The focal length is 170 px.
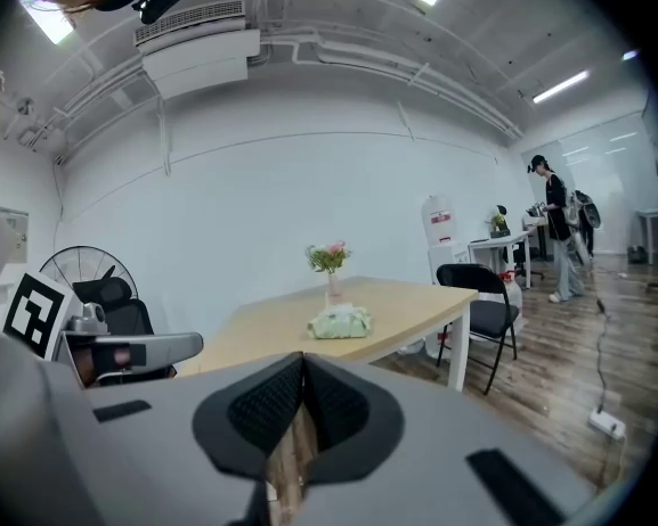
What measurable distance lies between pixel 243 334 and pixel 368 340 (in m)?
0.477

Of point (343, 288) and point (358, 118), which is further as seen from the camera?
point (358, 118)

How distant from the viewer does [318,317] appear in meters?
0.465

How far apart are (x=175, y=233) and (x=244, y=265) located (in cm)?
64.5

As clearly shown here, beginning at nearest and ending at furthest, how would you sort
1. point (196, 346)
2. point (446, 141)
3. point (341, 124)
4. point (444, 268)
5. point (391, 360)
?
1. point (196, 346)
2. point (444, 268)
3. point (391, 360)
4. point (341, 124)
5. point (446, 141)

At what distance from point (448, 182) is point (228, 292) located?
2616 mm

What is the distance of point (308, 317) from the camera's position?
671 millimetres

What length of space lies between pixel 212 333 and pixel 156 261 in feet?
2.471

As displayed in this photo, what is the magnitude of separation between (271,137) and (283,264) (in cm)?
113.0

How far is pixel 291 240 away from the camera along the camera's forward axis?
1303 mm

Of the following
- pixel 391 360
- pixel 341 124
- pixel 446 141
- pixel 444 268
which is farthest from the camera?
pixel 446 141

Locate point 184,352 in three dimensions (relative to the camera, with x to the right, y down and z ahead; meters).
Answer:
(-0.131, 0.081, 0.114)

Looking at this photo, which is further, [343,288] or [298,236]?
[298,236]

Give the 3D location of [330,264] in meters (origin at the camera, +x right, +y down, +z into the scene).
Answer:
(0.006, 0.009, 0.909)

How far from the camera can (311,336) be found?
45.9 cm

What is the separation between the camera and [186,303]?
1065 mm

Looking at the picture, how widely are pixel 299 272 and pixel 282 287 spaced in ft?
0.574

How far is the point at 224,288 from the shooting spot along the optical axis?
3.779 feet

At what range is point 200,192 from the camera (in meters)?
1.106

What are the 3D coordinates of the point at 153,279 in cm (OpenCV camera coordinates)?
(-141.1, 11.9, 98.5)

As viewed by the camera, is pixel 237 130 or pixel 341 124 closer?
pixel 237 130

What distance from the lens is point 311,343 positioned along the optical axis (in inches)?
17.37

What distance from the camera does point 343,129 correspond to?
1.464 meters
